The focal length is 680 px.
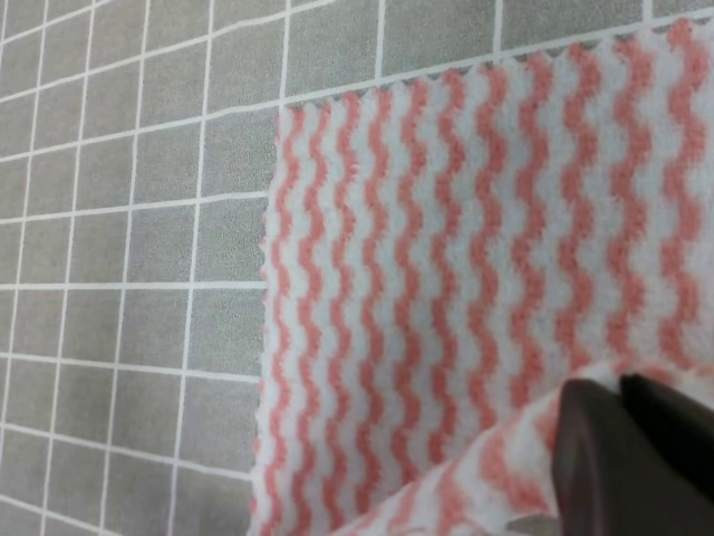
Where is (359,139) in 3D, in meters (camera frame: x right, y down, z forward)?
(0.006, -0.056, 0.259)

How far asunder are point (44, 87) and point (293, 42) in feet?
0.622

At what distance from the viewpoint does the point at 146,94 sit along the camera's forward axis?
0.341 metres

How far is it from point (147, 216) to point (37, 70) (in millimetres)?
146

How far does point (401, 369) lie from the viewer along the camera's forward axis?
9.35 inches

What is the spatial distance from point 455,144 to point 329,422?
11.0cm

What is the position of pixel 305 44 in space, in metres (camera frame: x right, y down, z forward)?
(-0.017, -0.101, 0.283)

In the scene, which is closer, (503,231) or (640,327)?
(640,327)

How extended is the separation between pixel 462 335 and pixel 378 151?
0.253 feet

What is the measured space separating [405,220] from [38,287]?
0.235m

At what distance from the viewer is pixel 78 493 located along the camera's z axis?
33.6 cm

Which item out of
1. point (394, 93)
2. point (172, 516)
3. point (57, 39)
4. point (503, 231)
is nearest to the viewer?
point (503, 231)

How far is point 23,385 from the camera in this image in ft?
1.228

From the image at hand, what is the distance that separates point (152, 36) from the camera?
34.4 cm

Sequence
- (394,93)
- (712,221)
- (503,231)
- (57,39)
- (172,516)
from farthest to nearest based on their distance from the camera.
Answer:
(57,39) > (172,516) > (394,93) > (503,231) > (712,221)

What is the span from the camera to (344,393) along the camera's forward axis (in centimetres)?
25.0

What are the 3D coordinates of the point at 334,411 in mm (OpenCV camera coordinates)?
(-4, 46, 252)

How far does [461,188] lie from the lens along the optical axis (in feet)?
0.759

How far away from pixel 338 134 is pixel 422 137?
0.038m

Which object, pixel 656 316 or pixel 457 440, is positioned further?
pixel 457 440

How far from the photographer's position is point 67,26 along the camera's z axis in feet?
1.277

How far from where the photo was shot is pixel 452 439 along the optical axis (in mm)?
223
